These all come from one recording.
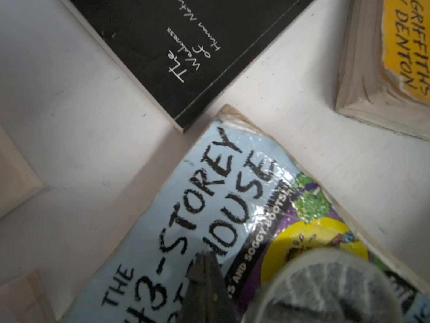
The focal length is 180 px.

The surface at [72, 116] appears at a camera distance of 3.5 in.
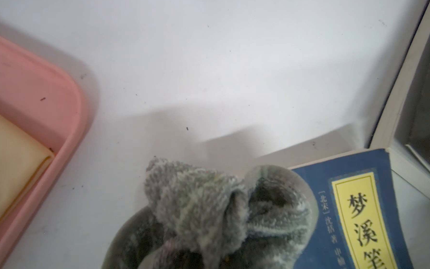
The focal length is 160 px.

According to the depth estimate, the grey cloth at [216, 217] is 2.6 in from the camera.
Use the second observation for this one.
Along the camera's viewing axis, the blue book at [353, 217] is 4.6 in out.
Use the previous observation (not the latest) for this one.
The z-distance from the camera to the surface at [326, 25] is 4.8 in.
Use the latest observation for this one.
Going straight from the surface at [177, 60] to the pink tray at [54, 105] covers 3.7 in.
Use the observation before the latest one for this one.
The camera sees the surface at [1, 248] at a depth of 3.2 in.
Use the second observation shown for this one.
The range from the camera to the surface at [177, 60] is 5.2 in.
